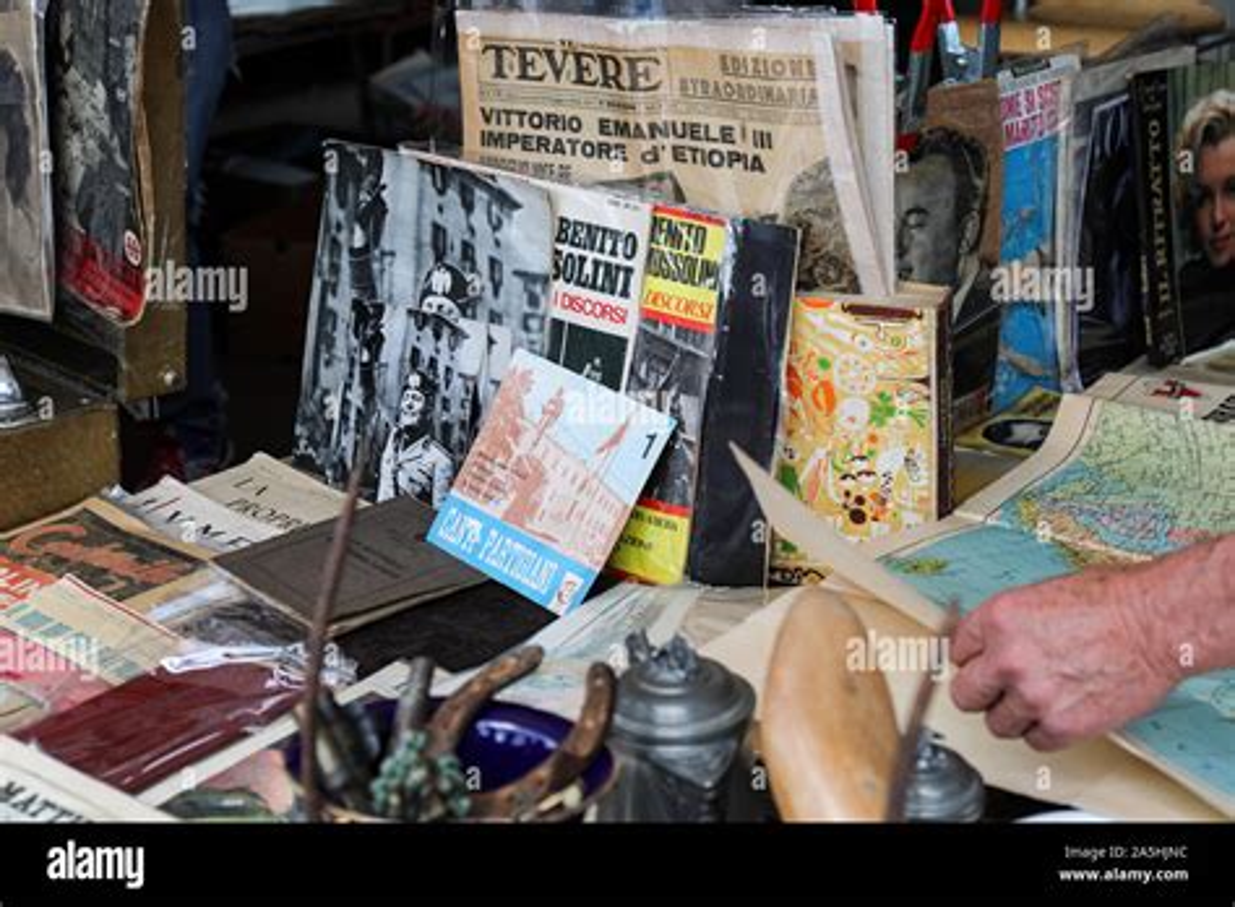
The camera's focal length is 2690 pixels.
Q: Compute the depth of the vintage newspaper at (694, 118) in camera coordinates. [centimetres] Leave out the unit.
A: 245
Q: i need the depth for the blue book cover at (1030, 230)
[centimetres] Leave out the unit.
A: 276
Q: In this picture, how far from the camera is the curved wooden object at (827, 718) in centimetres? Leave out the unit.
A: 184
Q: Need depth of the book cover at (673, 384) from the camera. [centimetres] Leave out the unit.
A: 240
Q: Range to the spot at pixel (626, 162) in centimetres? Leave out the unit.
A: 250
Q: Which of the spot at pixel (1103, 92) and the spot at pixel (782, 282) is the camera farther from?
A: spot at pixel (1103, 92)
